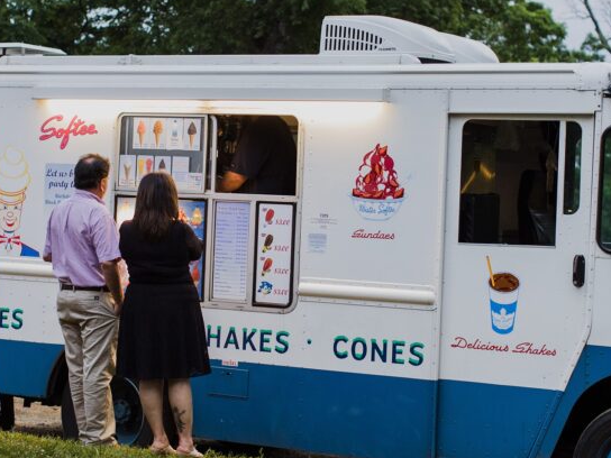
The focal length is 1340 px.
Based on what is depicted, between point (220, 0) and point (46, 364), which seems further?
point (220, 0)

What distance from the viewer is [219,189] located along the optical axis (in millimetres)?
9041

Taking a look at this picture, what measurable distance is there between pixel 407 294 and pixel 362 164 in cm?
89

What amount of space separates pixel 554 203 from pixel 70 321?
316cm

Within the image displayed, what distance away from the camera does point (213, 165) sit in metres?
9.06

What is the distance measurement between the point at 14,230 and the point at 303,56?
2503mm

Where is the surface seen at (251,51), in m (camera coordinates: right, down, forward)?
(-0.79, -2.59, 19.45)

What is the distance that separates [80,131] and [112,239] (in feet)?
4.34

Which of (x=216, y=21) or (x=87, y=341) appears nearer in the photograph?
(x=87, y=341)

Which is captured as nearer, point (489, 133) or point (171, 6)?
point (489, 133)

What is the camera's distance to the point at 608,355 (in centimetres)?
797

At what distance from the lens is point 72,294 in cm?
863

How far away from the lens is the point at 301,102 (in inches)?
346

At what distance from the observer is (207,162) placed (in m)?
9.09

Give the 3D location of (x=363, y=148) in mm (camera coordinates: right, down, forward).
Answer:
(371, -516, 8629)

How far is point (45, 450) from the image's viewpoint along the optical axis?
812 centimetres

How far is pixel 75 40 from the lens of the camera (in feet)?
72.1

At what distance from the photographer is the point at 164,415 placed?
954 cm

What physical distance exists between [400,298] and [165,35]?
12653mm

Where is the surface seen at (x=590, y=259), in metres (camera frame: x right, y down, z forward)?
(1.68, 0.18, 7.99)

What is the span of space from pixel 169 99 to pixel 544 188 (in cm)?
266
